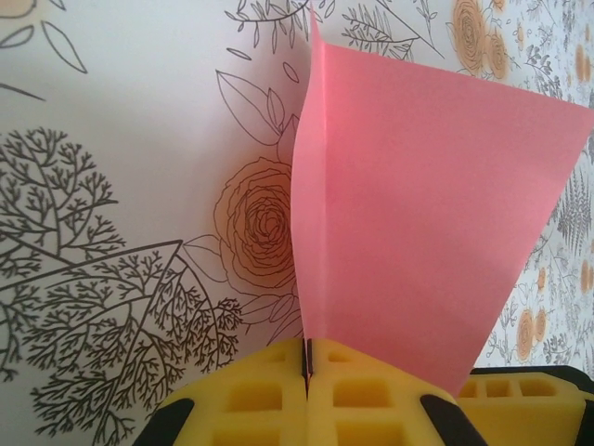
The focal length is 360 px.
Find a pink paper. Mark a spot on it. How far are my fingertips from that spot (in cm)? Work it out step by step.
Where the fingertips would meet: at (307, 356), depth ≈ 9.4 cm
Pink paper: at (432, 172), depth ≈ 9.5 cm
Ahead = object depth - fingertip depth = 9.5 - 9.4 = 0.1 cm
Right of the fingertips ≈ 3.3 cm
Down from the fingertips ≈ -4.8 cm
Distance = √(ahead² + right² + down²) = √(0.1² + 3.3² + (-4.8)²) = 5.8 cm
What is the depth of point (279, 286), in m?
0.11
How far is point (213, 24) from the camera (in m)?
0.10
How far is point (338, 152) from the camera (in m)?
0.11
